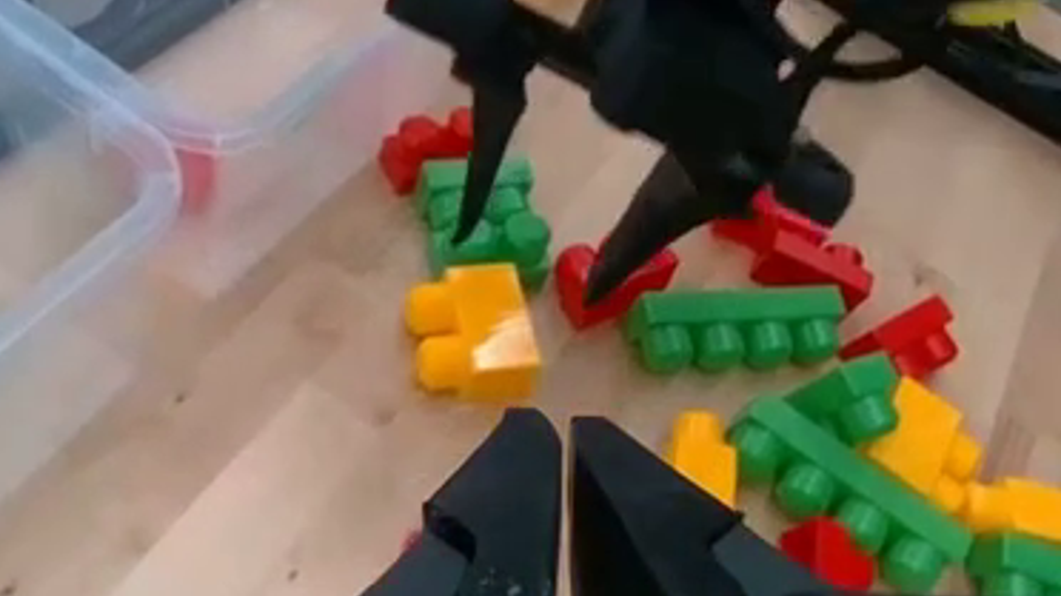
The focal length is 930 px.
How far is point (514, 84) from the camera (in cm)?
32.6
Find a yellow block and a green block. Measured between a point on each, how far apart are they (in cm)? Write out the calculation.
Yellow block: pixel (703, 454), depth ≈ 45.2 cm
Green block: pixel (1025, 571), depth ≈ 45.3 cm
Offset across the image ≈ 17.1 cm
Depth offset = 45.3 - 45.2 = 0.1 cm
Straight-line distance = √(offset across the image² + depth offset²) = √(17.1² + 0.1²) = 17.1 cm
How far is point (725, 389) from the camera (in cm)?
51.1
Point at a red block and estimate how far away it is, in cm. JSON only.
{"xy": [817, 543], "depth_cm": 43.9}
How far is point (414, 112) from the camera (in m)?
0.55
